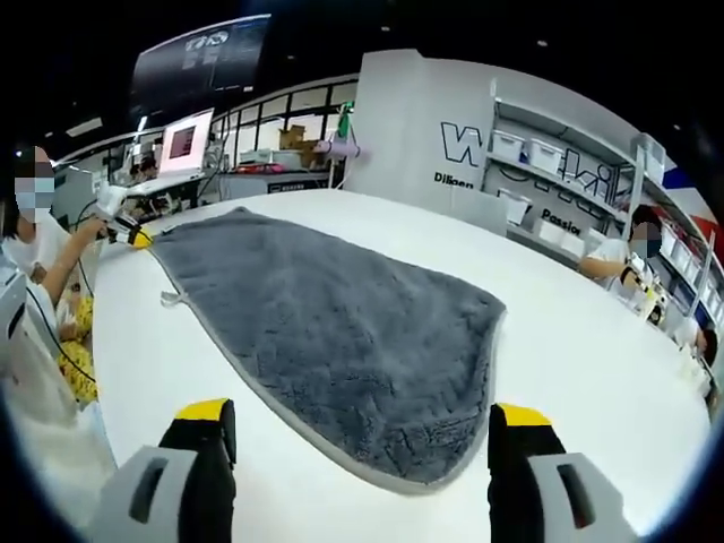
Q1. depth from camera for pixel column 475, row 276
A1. ~17.1 inches

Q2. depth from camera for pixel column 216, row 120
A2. ~164.4 inches

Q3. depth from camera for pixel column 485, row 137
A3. ~62.0 inches

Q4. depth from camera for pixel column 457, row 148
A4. ~82.3 inches

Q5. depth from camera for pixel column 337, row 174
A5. ~107.2 inches

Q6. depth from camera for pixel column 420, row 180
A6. ~96.1 inches

